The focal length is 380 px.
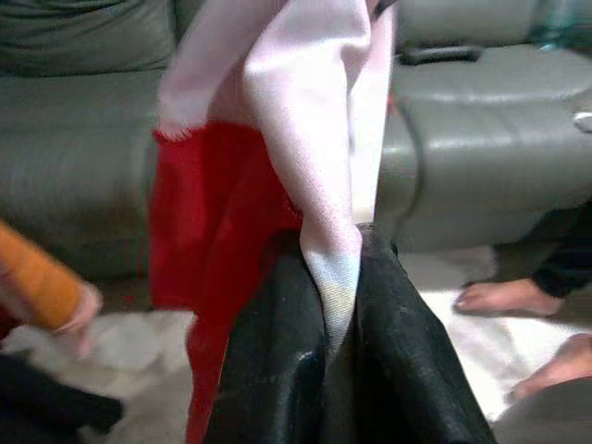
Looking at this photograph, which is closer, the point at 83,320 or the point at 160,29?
the point at 83,320

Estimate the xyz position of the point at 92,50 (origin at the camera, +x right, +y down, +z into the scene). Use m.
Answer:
(-0.509, -0.427, 0.913)

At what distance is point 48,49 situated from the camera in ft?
2.928

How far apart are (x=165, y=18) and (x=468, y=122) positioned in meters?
0.801

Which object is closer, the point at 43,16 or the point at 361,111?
the point at 361,111

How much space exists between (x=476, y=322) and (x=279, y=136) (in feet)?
3.214

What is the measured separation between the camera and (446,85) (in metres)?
0.885

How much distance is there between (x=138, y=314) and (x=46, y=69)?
2.120 ft

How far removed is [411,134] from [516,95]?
31.7 centimetres

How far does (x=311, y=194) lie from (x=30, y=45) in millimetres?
1123

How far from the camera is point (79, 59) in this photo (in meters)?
0.913

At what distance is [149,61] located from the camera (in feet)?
3.146

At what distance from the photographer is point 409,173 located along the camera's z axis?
717 millimetres

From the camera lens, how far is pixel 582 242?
82.6 centimetres

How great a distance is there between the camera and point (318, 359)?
58 mm

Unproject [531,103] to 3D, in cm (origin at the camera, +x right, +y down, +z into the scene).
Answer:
(52.4, -26.6, 82.0)

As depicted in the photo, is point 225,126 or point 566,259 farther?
point 566,259

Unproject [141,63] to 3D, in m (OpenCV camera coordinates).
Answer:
(-0.405, -0.411, 0.953)

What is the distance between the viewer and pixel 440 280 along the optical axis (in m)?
0.975

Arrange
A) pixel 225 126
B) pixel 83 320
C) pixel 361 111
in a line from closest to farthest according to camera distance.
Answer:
pixel 361 111, pixel 225 126, pixel 83 320

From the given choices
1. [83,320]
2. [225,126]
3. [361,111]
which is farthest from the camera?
[83,320]

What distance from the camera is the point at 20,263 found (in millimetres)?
458
